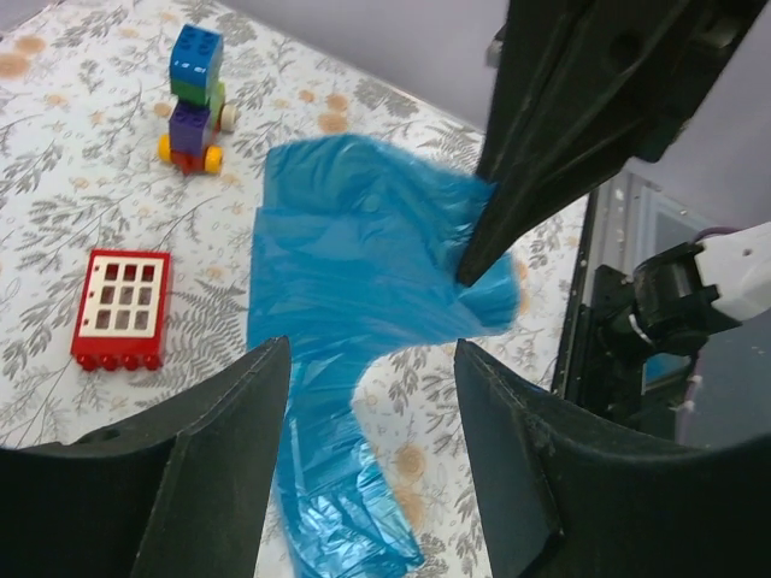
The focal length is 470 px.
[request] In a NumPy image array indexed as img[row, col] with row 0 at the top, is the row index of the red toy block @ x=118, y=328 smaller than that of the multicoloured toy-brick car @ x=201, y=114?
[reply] no
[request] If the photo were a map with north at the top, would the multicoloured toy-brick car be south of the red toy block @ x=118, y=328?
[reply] no
